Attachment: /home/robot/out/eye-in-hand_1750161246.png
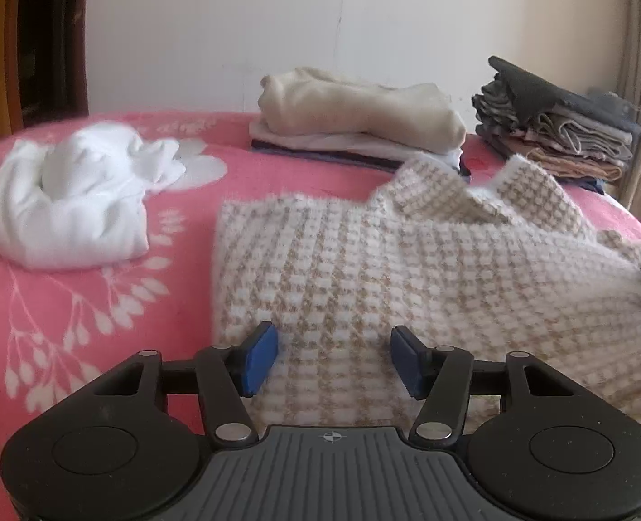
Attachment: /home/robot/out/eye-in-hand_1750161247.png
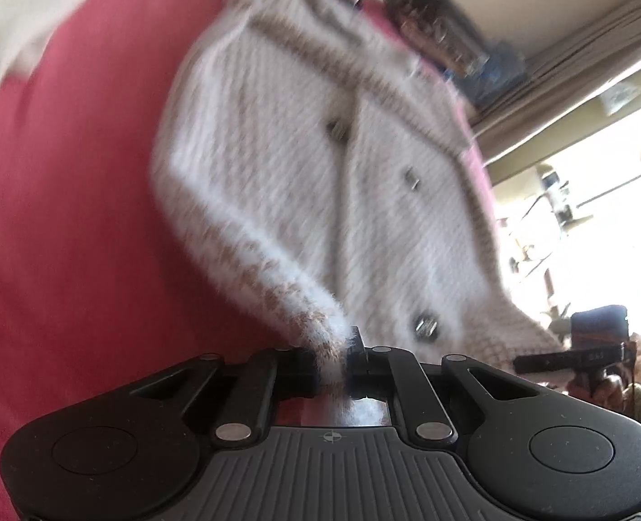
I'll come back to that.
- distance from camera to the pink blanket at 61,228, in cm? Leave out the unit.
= 13.1
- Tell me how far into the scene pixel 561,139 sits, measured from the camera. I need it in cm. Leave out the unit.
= 146.1
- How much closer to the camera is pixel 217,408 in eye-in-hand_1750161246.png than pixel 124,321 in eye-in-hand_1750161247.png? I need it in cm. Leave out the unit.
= 7.3
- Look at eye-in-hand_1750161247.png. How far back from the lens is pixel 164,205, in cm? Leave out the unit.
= 15.7
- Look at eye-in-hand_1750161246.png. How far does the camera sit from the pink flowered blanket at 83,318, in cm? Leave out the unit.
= 16.4
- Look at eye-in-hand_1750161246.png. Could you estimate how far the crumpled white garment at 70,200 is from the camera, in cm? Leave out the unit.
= 19.3
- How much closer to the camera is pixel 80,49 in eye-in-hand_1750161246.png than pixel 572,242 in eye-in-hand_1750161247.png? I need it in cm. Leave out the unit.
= 54.9
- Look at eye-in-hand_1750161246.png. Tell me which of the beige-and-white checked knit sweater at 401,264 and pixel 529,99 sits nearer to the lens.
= beige-and-white checked knit sweater at 401,264
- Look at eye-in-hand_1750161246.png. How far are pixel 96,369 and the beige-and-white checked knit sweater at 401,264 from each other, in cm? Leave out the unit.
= 18.0
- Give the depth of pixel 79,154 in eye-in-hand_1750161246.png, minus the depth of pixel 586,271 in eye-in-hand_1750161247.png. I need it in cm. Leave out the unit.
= -184.7
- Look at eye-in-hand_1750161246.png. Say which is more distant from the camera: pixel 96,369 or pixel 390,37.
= pixel 390,37
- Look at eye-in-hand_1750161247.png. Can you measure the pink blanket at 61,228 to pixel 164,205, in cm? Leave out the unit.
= 5.7
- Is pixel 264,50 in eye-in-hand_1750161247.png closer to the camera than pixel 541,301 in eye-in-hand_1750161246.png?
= no
